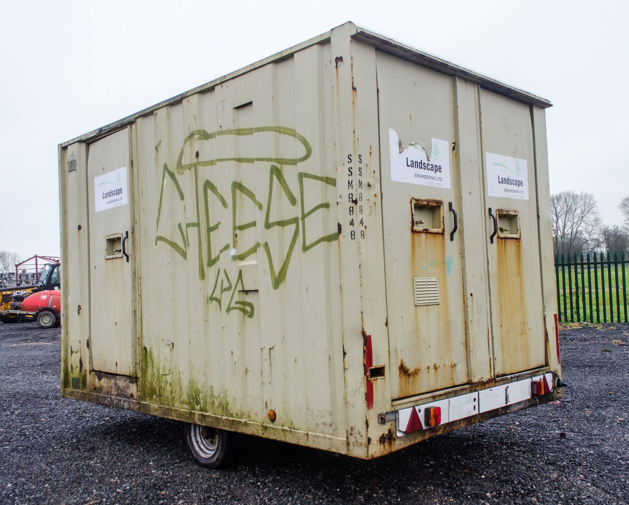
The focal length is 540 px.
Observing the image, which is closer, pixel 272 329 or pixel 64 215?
pixel 272 329

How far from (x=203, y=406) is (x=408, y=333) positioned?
5.35 ft

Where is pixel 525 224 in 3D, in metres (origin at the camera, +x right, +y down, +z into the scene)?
(1.62, -0.21, 4.12)

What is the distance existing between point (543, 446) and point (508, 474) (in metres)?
0.79

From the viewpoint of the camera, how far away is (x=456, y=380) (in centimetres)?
350

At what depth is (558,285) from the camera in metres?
12.8

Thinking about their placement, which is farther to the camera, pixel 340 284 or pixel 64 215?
pixel 64 215

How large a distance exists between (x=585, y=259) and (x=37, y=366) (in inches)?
448

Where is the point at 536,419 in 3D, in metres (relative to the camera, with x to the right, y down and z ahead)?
(2.14, 1.61, 5.18)

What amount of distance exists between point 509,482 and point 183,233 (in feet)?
9.53

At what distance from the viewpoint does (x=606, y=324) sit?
11.3 metres

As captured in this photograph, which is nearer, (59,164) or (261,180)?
(261,180)

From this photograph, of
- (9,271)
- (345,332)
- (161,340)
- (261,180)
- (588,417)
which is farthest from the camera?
(9,271)

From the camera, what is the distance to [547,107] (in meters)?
4.41

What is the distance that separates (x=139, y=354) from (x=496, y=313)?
9.28 ft

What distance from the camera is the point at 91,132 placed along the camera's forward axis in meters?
5.00

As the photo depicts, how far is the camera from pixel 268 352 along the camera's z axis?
136 inches

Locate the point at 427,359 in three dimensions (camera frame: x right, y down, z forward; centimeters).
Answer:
(70, 66, 334)

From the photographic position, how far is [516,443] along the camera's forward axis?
448 cm

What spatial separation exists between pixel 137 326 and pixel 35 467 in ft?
4.48

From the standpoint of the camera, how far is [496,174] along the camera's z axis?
3938 millimetres

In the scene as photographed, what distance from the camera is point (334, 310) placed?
307 centimetres

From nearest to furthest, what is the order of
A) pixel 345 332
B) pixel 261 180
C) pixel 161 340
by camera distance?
pixel 345 332
pixel 261 180
pixel 161 340
